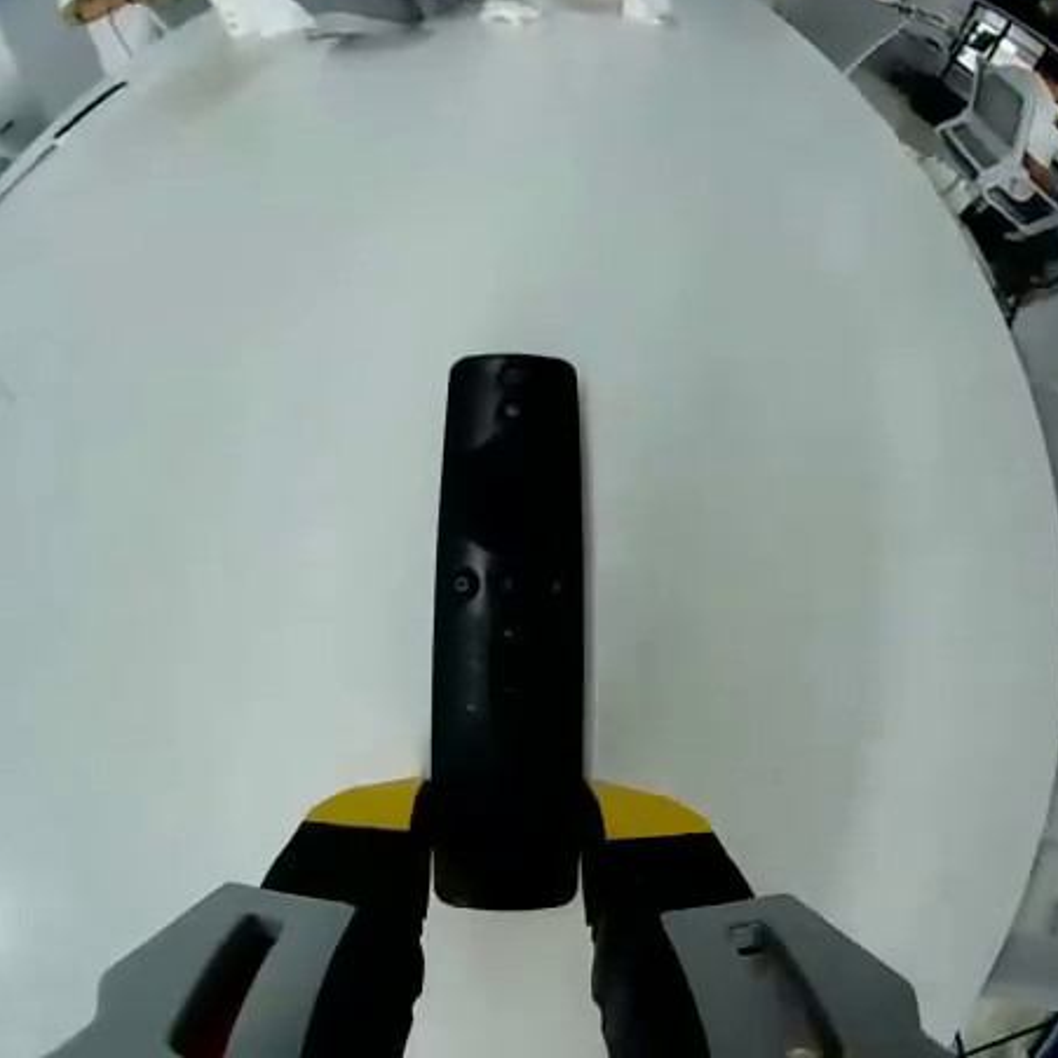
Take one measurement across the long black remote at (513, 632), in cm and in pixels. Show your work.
True size ≈ 3.4 cm
Opposite edges: (436, 630), (583, 634)
Size in the image = √((583 − 436)² + (634 − 630)²) = 147 px
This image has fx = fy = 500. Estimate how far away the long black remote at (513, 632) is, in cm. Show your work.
Depth = focal length × true size ÷ size in the image = 500 × 3.4 ÷ 147 = 11.6 cm
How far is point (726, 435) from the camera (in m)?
0.146
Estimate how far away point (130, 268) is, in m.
0.165
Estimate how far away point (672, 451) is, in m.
0.144
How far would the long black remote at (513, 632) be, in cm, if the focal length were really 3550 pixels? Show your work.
Depth = focal length × true size ÷ size in the image = 3550 × 3.4 ÷ 147 = 82.1 cm
